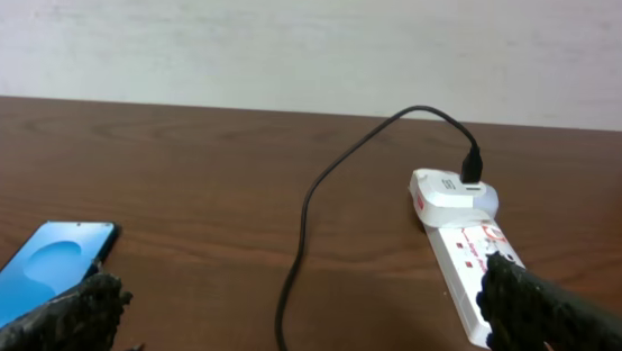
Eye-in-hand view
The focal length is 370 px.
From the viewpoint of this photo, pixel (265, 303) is 29.1 cm away.
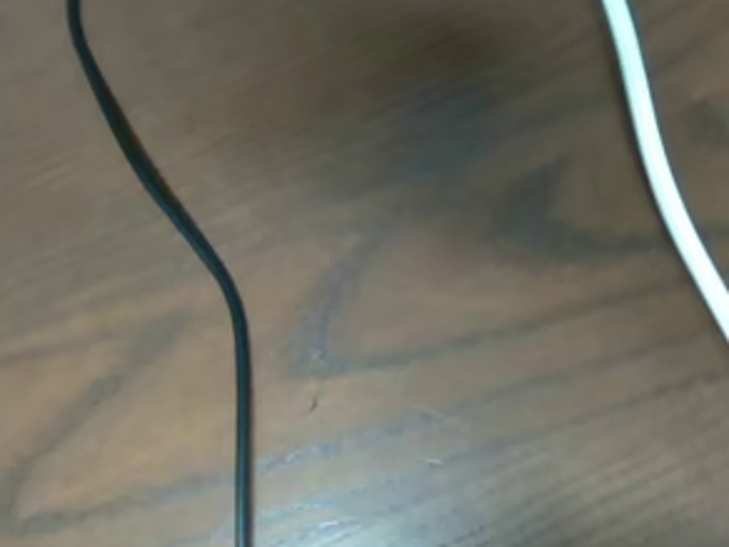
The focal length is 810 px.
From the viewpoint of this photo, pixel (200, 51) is 33.3 cm away.
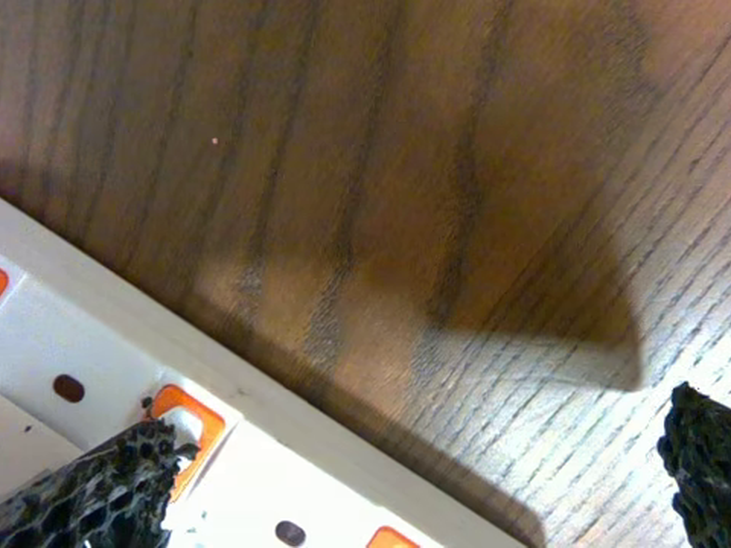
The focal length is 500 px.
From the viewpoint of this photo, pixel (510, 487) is 11.8 cm away.
